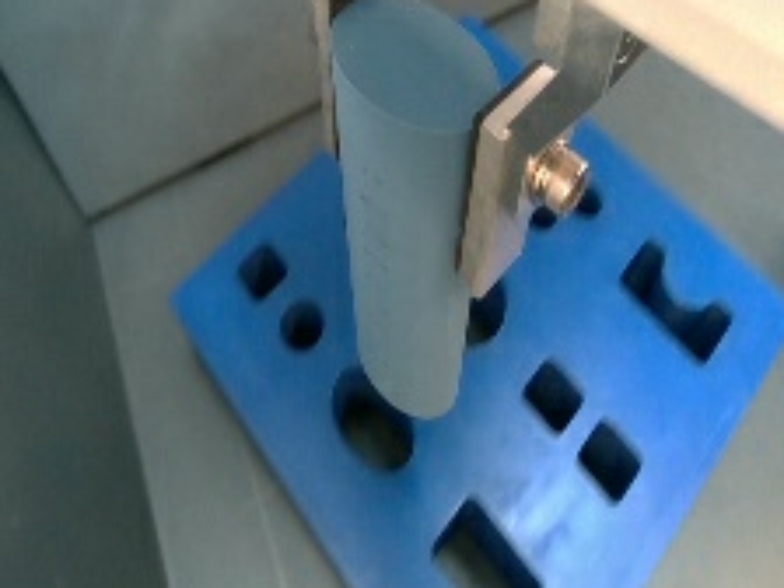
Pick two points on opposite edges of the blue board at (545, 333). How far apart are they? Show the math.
True size ≈ 22.8 cm
Endpoints: (326, 553), (675, 204)
Size in pixels = √((675 − 326)² + (553 − 204)²) = 494 px
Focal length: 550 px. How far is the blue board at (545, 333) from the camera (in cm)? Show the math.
Distance from the camera = focal length × true size / size in pixels = 550 × 22.8 / 494 = 25.4 cm
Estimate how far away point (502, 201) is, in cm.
11.5
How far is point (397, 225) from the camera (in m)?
0.13
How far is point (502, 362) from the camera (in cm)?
26.6
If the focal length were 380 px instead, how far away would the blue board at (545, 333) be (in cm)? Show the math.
Distance from the camera = focal length × true size / size in pixels = 380 × 22.8 / 494 = 17.5 cm
